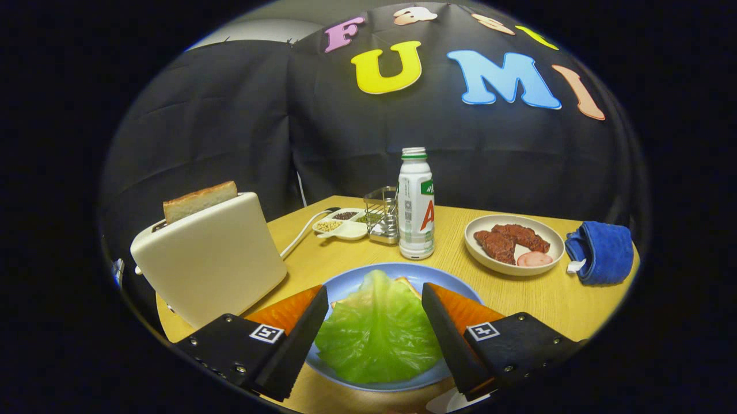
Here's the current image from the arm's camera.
Operator: From the camera, how far is the bottle seen at <416, 204>? No need to be exact. Don't use digits.
Robot: two hundred seventy-two millimetres
Operator: Is point <260, 200> nearer the camera than point <331, 75>, or is it the reverse?
Robot: point <331, 75>
Operator: Distance of point <329, 205> from the lens? No need to be exact. Don't use digits.
Robot: six hundred eighty-two millimetres
Operator: Which is closer to where the photo was taken from, point <462, 207> or point <492, 115>?
Robot: point <492, 115>
